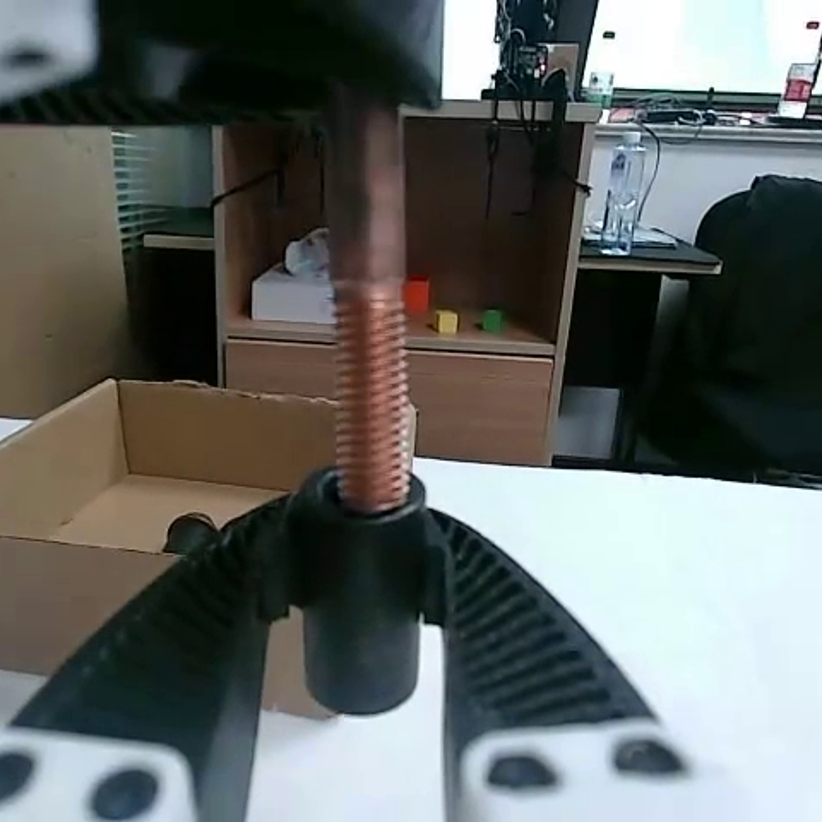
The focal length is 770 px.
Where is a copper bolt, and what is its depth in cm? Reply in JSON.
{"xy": [365, 180], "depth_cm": 11.1}
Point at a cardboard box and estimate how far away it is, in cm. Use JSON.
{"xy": [19, 548], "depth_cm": 23.6}
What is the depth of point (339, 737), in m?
0.226
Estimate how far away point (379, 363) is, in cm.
11.7
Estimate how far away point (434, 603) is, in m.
0.123
